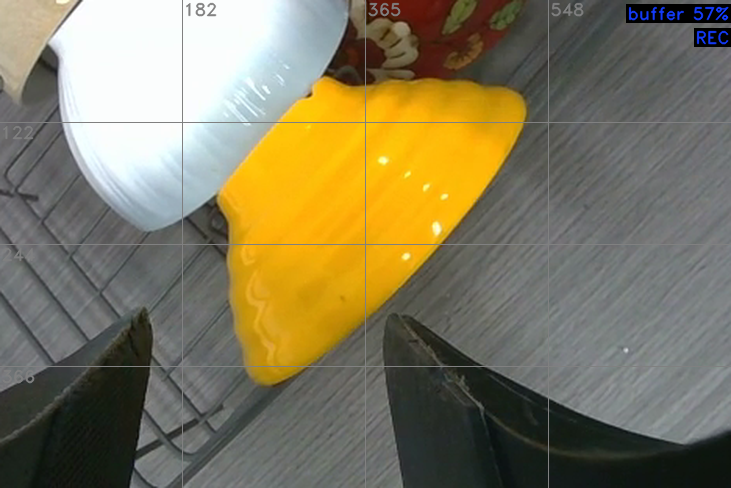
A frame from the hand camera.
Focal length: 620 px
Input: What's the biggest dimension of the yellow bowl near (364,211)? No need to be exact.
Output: Roughly 0.10 m.
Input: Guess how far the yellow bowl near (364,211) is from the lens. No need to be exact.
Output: About 0.17 m.
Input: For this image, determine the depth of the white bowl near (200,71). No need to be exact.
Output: The depth is 0.18 m.
